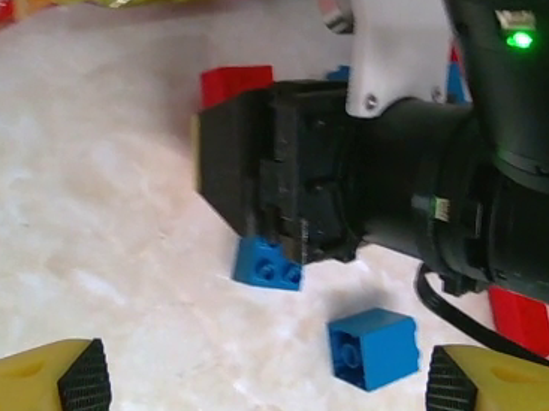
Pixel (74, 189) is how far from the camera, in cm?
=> 27.2
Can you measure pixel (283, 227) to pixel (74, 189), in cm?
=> 10.8
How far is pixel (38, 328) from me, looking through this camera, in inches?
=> 10.5
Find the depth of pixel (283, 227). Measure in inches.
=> 8.9
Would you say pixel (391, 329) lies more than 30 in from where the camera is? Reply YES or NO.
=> NO
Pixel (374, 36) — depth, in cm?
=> 19.6
